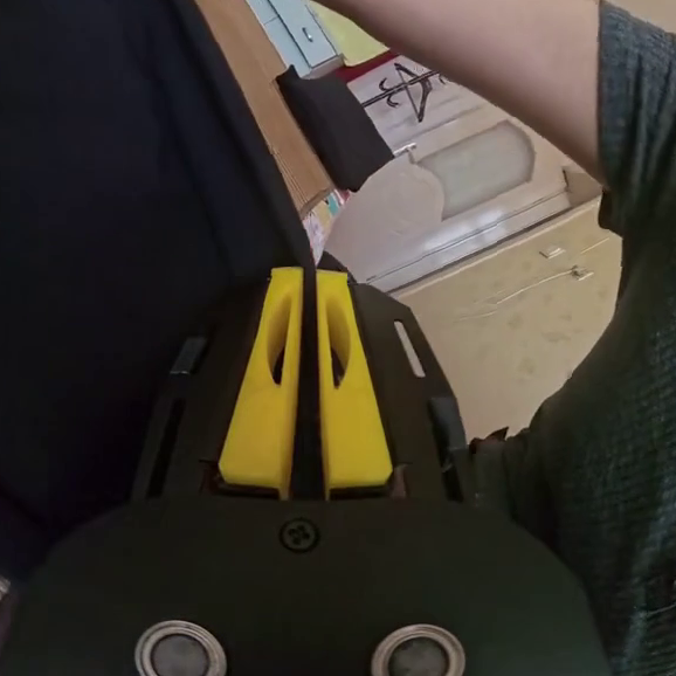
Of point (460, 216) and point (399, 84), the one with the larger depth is point (460, 216).
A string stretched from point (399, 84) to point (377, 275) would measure 5.4 feet.
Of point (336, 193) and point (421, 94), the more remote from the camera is point (421, 94).
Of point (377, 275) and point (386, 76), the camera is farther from point (377, 275).
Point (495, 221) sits 8.8 feet from the camera.
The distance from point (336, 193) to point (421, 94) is 6.4 feet.
